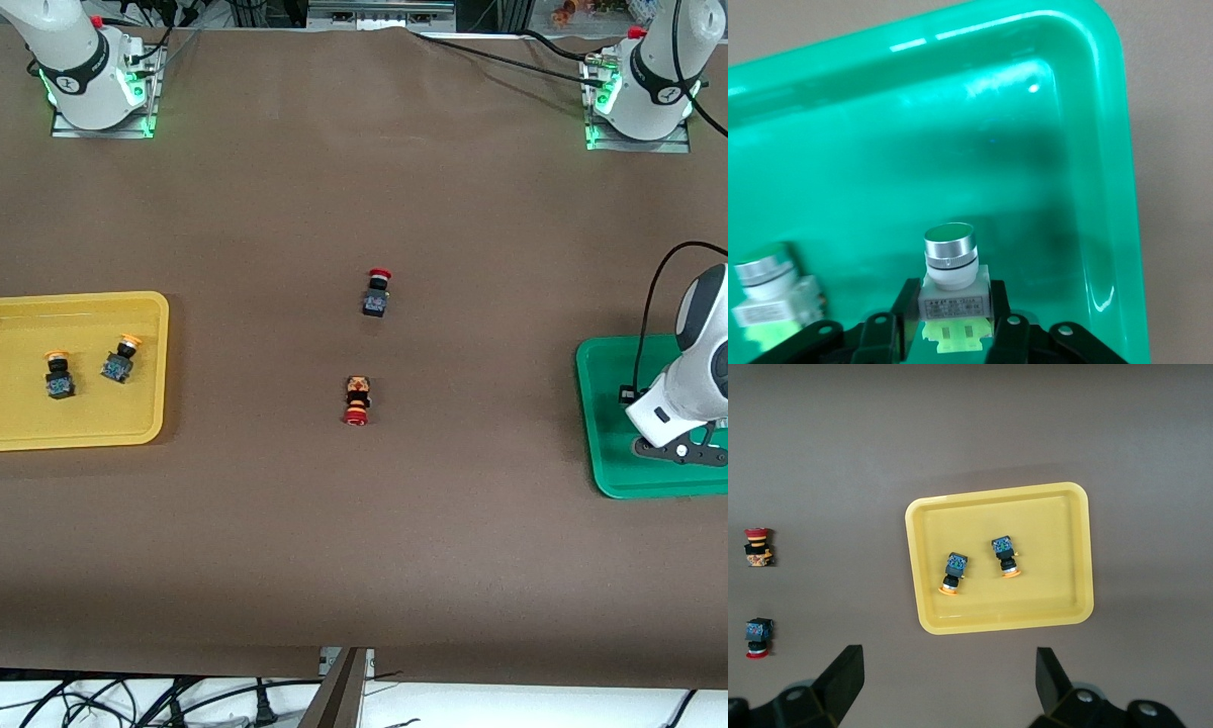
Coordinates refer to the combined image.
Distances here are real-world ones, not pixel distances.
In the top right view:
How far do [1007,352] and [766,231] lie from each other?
7.55 inches

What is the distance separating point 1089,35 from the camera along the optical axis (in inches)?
5.09

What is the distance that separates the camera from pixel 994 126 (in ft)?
0.55

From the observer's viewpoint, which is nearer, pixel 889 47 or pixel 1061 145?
pixel 889 47

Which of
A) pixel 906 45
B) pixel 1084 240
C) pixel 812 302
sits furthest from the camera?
pixel 812 302

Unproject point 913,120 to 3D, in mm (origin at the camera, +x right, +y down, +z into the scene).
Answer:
(-35, -38, 170)

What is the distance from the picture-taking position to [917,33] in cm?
13.2

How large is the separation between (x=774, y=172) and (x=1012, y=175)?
0.499 ft

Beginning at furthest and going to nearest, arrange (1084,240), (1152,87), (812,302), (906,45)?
(812,302)
(1084,240)
(1152,87)
(906,45)

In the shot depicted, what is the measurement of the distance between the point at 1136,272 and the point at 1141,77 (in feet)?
0.34

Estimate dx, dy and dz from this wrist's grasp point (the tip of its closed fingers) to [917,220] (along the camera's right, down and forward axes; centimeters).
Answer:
(-2.5, -4.0, 2.5)

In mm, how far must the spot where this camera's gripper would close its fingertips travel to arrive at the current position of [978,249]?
37

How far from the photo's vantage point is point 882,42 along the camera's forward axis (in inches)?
5.28

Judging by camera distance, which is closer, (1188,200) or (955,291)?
(955,291)

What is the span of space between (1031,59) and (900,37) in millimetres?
68

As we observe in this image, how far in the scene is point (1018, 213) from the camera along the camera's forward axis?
182 mm

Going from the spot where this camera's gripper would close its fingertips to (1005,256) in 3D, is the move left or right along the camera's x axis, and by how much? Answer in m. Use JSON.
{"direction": "right", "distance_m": 0.031}

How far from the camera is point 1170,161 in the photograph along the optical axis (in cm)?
16.5

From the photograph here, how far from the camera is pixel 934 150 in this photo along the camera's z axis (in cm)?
17.5

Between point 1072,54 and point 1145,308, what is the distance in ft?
0.46

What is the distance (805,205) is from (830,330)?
4.40 inches

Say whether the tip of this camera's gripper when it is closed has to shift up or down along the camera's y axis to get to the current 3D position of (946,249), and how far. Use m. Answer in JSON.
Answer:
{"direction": "up", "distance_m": 0.030}

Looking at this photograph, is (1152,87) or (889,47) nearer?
(889,47)

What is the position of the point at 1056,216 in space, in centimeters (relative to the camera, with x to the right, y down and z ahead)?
(5.1, 1.9, 18.0)

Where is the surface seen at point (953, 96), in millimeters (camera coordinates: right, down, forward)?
(-11, -50, 165)

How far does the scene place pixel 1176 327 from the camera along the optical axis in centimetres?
19.6

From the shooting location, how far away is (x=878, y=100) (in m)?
0.17
